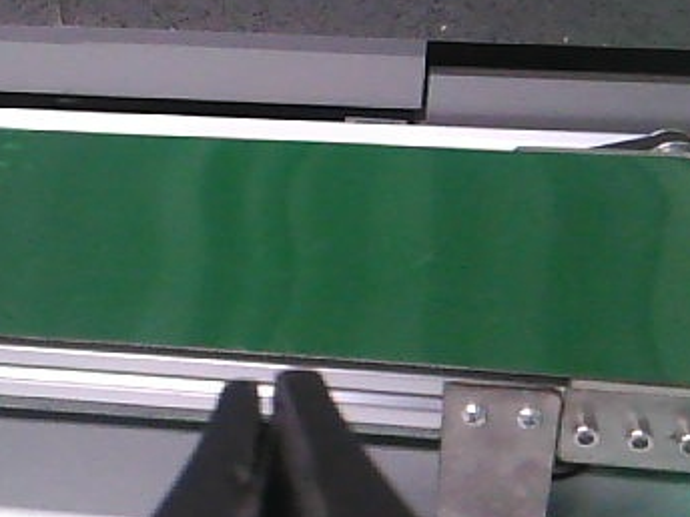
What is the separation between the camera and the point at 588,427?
0.300 m

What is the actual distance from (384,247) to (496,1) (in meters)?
0.257

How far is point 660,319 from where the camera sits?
327 mm

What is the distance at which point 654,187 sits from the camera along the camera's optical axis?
0.405 meters

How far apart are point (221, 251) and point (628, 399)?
0.144 meters

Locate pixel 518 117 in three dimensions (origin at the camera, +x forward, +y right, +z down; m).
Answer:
(0.617, 0.107, -0.088)

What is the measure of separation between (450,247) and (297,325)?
7.3 cm

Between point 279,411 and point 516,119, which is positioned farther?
point 516,119

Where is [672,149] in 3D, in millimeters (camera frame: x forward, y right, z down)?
(432, 138, -47)

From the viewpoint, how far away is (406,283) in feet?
1.116

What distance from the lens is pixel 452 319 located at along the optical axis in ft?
1.060

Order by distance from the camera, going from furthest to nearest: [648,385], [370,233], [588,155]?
[588,155] > [370,233] > [648,385]

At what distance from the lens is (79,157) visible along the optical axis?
1.349 ft

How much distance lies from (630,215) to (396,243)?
0.093 meters

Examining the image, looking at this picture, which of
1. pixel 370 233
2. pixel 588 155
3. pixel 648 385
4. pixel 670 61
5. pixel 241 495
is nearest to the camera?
pixel 241 495

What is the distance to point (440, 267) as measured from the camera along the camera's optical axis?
0.349 meters

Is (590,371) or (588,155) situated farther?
(588,155)

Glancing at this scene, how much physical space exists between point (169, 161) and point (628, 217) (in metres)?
0.184

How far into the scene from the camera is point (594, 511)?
1.160ft

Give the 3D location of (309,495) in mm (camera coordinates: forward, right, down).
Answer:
(87, -3, 20)

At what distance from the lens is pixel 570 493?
36.0 cm

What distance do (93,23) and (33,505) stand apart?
0.332 m

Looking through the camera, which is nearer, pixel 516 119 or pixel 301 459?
pixel 301 459
